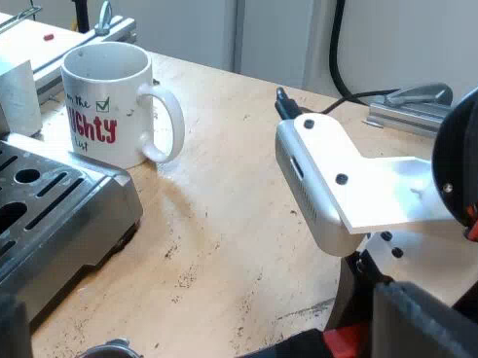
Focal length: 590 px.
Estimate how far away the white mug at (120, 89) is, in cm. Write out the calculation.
Actual size ≈ 12.0 cm
Edges: (113, 41), (133, 165)
Apparent size = √((133 − 113)² + (165 − 41)²) = 126 px
Depth = focal length × actual size / apparent size = 590 × 12.0 / 126 = 56.2 cm
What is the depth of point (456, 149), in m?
0.246
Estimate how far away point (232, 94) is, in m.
0.681
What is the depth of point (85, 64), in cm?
56.2
